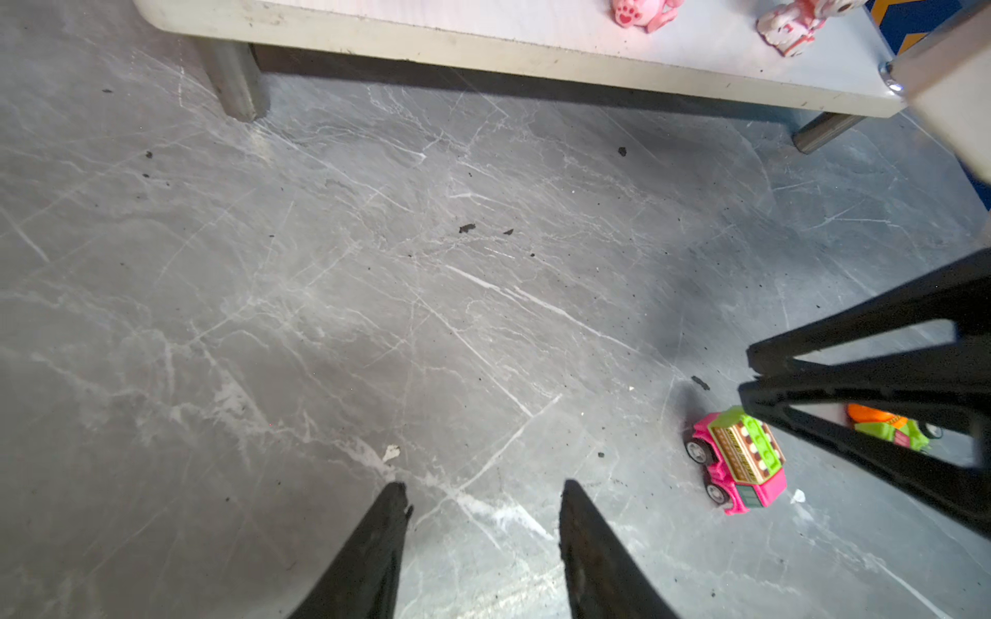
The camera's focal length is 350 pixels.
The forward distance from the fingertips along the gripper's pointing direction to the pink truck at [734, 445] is 0.065 meters.
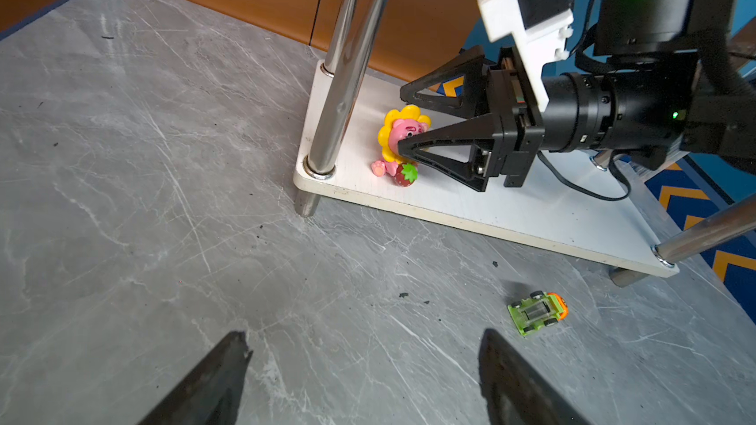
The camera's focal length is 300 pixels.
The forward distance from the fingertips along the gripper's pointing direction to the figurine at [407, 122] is 0.199 meters.
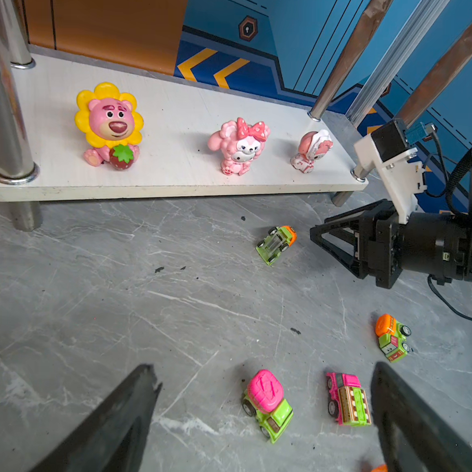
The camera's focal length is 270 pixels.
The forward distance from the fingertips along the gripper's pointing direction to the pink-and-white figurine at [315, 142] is 0.320 meters.
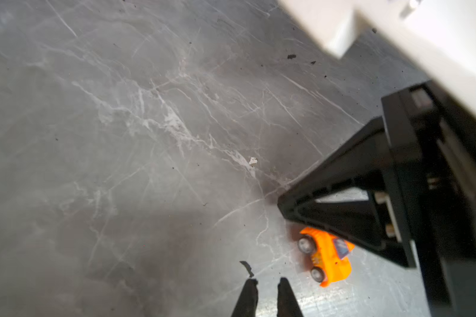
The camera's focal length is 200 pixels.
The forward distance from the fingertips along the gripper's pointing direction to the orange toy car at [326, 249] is 0.052 meters.
